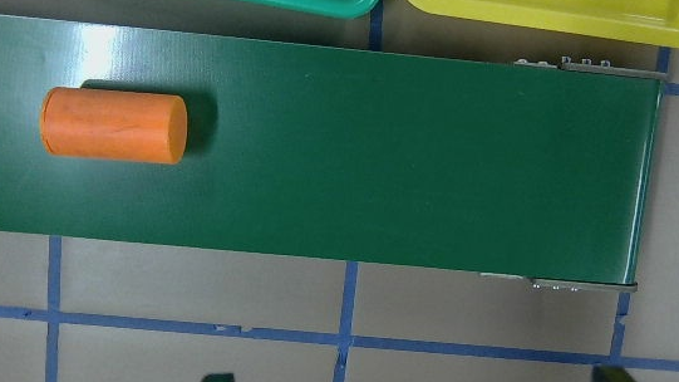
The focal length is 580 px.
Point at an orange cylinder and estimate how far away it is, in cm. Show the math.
Pixel: (85, 122)
Opposite edges: (111, 158), (116, 90)
Apparent size = sqrt((116 - 111)**2 + (158 - 90)**2) = 68 px
Actual size ~ 4.5 cm
Depth = focal length * actual size / apparent size = 580 * 4.5 / 68 = 38.4 cm
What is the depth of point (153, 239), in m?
0.418
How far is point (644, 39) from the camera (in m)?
0.445
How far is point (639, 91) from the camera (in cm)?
41.1
